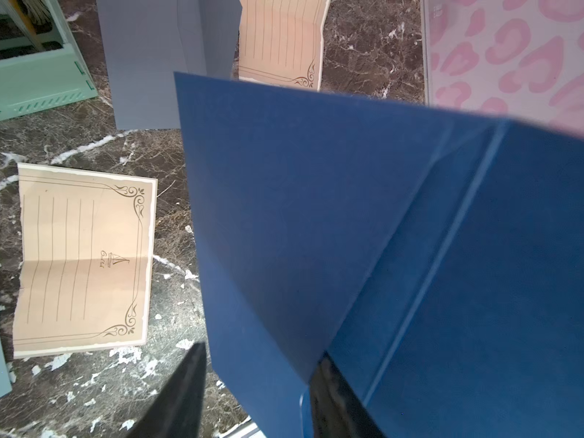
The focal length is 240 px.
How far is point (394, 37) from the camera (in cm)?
41.7
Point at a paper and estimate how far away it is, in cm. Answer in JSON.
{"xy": [87, 213], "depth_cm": 27.2}
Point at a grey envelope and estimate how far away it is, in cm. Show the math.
Location: (163, 37)
Edges: (107, 64), (232, 64)
Size in pixels = 232 - 107 = 125 px
Actual size ~ 13.6 cm
Depth = focal length * actual size / size in pixels = 240 * 13.6 / 125 = 26.1 cm
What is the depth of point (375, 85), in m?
0.410
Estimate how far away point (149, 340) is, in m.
0.312
